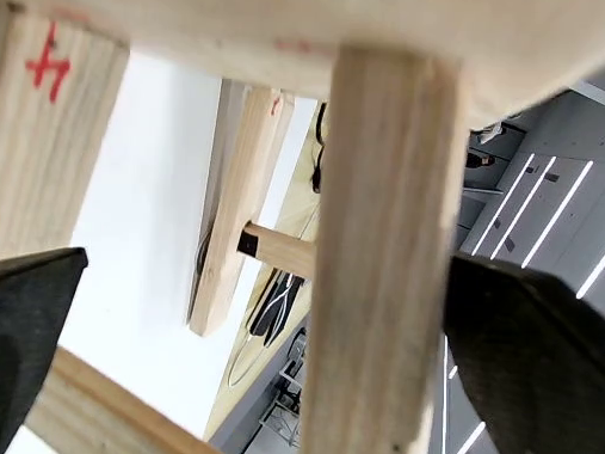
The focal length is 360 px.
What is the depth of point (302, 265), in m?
0.266
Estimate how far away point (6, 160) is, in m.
0.100
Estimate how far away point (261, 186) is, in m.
0.263
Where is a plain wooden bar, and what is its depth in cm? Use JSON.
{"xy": [378, 286], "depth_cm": 6.7}
